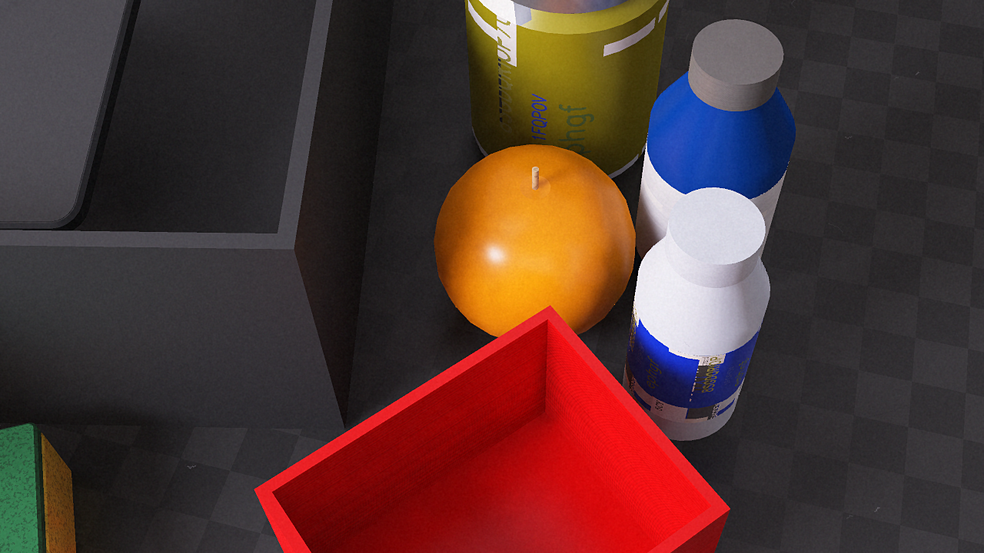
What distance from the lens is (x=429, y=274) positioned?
0.489m

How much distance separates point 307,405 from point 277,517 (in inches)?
3.23

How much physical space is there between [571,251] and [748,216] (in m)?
0.072

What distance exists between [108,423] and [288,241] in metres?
0.149

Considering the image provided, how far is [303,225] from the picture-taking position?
36.4cm

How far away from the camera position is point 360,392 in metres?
0.459

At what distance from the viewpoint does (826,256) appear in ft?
1.606

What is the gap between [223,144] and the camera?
528mm

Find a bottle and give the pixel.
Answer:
(697, 313)

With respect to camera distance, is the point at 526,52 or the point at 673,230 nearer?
the point at 673,230

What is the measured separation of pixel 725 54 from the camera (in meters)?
0.389

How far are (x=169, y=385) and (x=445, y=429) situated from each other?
103 millimetres

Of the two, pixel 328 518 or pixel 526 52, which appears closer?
pixel 328 518

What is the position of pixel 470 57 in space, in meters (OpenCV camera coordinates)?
(-0.009, -0.090, 0.481)

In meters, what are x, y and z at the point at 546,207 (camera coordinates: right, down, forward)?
(0.019, -0.025, 0.419)

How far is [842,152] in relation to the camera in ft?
1.708

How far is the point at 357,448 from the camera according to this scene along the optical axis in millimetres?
375

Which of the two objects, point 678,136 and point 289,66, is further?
point 289,66
